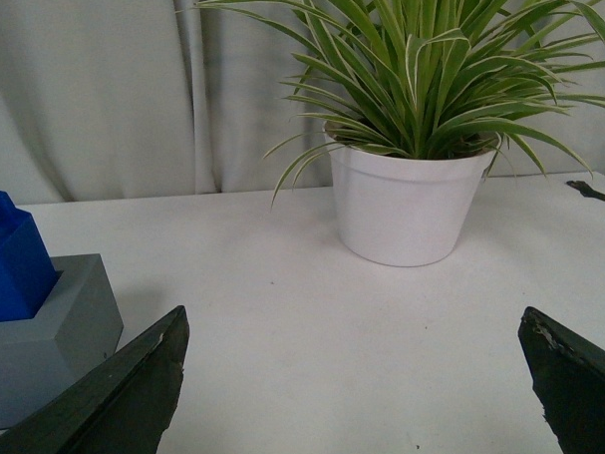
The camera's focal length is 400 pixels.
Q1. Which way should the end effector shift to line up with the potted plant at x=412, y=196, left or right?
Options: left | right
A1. right

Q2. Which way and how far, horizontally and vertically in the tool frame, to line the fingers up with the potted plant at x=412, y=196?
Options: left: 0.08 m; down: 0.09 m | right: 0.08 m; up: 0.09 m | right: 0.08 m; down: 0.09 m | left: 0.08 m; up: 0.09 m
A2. right: 0.08 m; down: 0.09 m

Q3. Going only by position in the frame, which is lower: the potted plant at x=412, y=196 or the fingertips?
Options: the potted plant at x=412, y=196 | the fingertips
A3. the fingertips

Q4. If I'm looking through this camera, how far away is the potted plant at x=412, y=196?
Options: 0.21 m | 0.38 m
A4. 0.38 m

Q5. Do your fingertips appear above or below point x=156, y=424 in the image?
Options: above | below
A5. above

